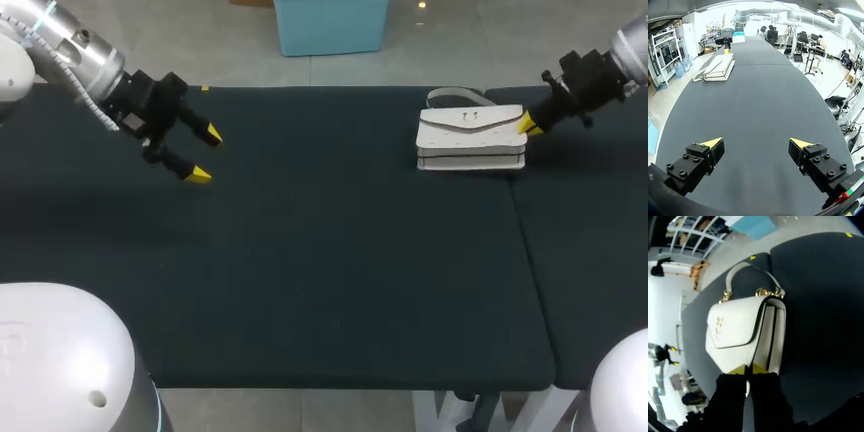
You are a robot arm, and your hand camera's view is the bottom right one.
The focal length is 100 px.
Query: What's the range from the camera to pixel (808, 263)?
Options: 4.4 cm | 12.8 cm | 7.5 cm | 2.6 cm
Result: 12.8 cm
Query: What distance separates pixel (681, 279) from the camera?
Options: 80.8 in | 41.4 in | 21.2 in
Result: 80.8 in
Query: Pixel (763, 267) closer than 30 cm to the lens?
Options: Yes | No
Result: Yes
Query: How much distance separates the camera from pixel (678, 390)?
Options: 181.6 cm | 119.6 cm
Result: 181.6 cm
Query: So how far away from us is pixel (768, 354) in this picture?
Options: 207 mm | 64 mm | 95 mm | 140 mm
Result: 140 mm
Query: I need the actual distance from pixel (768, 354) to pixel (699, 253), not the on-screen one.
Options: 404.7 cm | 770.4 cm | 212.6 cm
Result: 404.7 cm
